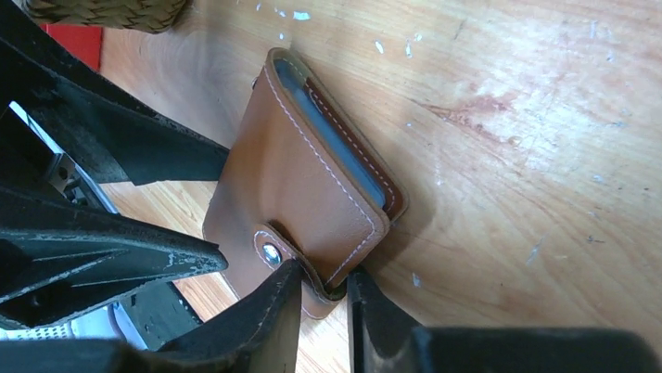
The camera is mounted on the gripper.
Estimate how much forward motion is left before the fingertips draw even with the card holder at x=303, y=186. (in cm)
1.6 cm
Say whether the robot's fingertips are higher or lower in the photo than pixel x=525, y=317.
higher
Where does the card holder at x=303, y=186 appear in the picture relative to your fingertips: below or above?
above
